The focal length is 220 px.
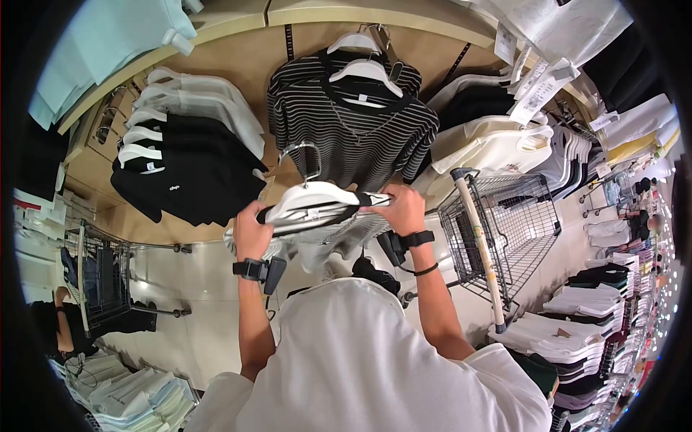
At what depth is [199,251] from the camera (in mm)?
1216

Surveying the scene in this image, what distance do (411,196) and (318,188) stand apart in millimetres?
169

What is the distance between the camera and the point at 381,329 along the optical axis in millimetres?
300

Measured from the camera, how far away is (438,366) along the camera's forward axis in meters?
0.199

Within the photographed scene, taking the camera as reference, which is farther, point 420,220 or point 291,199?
point 420,220

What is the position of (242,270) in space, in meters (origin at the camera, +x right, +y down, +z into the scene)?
(-0.179, 0.099, 0.325)

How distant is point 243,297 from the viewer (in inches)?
12.80

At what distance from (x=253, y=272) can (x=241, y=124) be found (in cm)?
47.6

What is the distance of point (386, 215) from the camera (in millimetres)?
407

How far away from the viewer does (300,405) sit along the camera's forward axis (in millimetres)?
152

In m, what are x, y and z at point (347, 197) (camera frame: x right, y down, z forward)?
(-0.008, -0.023, 0.374)

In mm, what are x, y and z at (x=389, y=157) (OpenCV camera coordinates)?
(131, -190, 760)

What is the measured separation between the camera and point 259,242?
347 mm

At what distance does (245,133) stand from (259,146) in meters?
0.118

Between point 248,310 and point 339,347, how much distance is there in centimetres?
17.7

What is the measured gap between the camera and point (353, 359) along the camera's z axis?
0.229 metres

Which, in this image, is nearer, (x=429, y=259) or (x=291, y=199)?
(x=291, y=199)

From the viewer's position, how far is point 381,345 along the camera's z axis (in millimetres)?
257

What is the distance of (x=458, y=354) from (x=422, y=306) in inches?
5.15

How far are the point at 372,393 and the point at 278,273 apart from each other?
0.267 m
